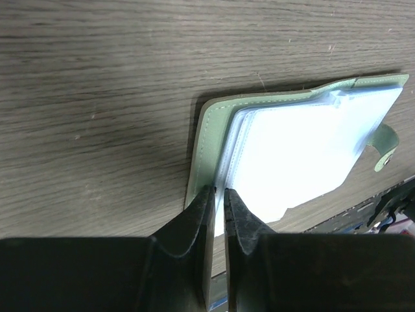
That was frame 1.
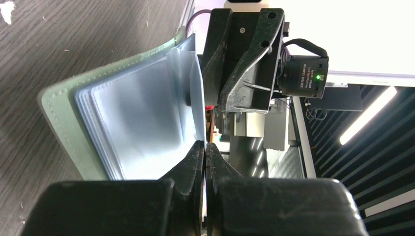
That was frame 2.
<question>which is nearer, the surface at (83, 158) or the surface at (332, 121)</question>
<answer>Of the surface at (332, 121) and the surface at (83, 158), the one nearer the lens is the surface at (83, 158).</answer>
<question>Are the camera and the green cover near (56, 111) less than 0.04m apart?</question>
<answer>No.</answer>
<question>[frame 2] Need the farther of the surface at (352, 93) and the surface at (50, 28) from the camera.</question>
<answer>Of the surface at (352, 93) and the surface at (50, 28), the one sitting further away is the surface at (352, 93).</answer>
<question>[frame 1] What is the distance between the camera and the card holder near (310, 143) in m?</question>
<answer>The picture puts the card holder near (310, 143) at a depth of 0.170m.</answer>
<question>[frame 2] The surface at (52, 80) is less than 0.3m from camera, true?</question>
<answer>Yes.</answer>
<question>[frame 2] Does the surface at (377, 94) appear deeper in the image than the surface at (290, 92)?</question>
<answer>Yes.</answer>
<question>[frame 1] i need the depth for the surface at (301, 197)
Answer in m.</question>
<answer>The depth of the surface at (301, 197) is 0.213m.</answer>
